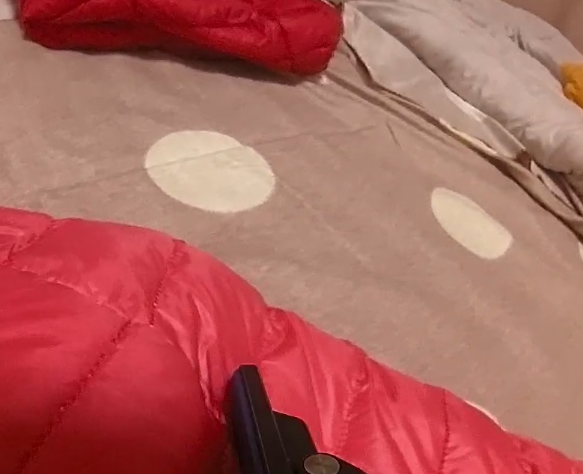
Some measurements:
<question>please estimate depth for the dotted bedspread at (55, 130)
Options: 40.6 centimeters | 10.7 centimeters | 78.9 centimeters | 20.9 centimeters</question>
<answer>20.9 centimeters</answer>
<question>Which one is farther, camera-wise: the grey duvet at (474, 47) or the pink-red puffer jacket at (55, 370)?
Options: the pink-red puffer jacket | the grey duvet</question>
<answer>the grey duvet</answer>
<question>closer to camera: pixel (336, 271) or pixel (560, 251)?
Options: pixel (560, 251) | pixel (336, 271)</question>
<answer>pixel (336, 271)</answer>
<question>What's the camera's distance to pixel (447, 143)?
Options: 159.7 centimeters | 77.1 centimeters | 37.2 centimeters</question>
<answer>37.2 centimeters</answer>
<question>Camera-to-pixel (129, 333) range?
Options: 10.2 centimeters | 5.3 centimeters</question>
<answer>10.2 centimeters</answer>
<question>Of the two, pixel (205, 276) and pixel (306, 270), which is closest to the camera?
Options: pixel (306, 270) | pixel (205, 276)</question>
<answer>pixel (205, 276)</answer>
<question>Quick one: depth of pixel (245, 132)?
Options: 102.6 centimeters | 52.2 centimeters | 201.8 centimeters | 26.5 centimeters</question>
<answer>26.5 centimeters</answer>
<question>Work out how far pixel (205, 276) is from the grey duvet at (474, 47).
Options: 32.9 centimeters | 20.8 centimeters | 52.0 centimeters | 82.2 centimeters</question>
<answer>52.0 centimeters</answer>
